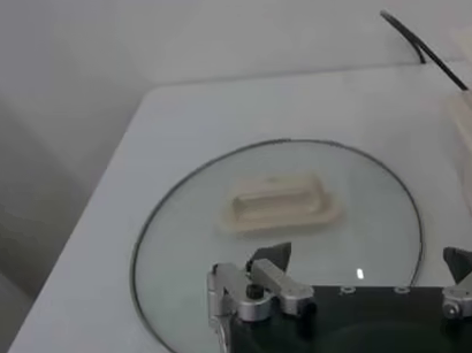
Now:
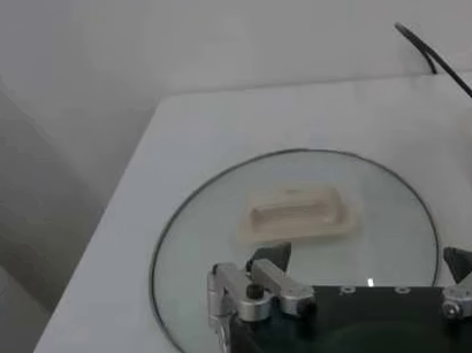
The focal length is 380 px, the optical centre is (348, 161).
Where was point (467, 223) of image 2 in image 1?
[453, 211]
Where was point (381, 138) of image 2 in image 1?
[367, 127]
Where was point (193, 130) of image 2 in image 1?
[177, 121]
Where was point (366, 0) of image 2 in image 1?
out of view
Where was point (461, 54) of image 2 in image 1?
[448, 42]
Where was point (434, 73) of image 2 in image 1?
[423, 62]
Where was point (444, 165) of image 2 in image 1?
[430, 153]
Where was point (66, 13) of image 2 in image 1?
[42, 2]
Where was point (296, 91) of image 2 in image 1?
[282, 81]
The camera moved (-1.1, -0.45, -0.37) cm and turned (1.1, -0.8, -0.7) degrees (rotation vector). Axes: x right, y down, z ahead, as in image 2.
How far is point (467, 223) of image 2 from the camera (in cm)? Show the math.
In image 1: (453, 211)
Lens distortion: small
Without the rotation = (453, 211) rotated by (-1.1, 0.8, 0.7) degrees = (458, 220)
Parallax in x = 458 - 467 = -9 px, too small to triangulate
Depth by eye ≈ 39.6 cm
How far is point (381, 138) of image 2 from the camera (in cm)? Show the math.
In image 1: (367, 127)
Lens distortion: small
Without the rotation = (367, 127) rotated by (-1.1, 0.8, 0.7) degrees = (373, 135)
Parallax in x = 373 - 381 = -8 px, too small to triangulate
Depth by eye ≈ 50.4 cm
